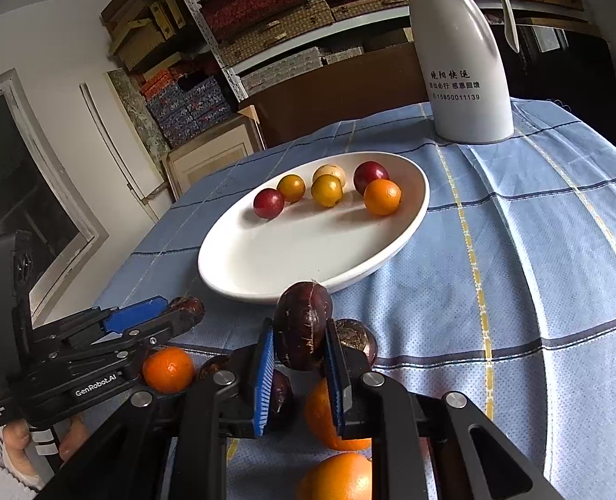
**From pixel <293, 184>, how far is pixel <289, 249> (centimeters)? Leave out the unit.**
10.4

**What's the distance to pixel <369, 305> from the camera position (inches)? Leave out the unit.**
7.9

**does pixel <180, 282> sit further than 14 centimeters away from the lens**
yes

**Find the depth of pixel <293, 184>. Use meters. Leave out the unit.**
0.349

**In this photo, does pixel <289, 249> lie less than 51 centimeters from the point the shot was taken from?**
yes

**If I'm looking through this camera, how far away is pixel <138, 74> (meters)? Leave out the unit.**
1.181

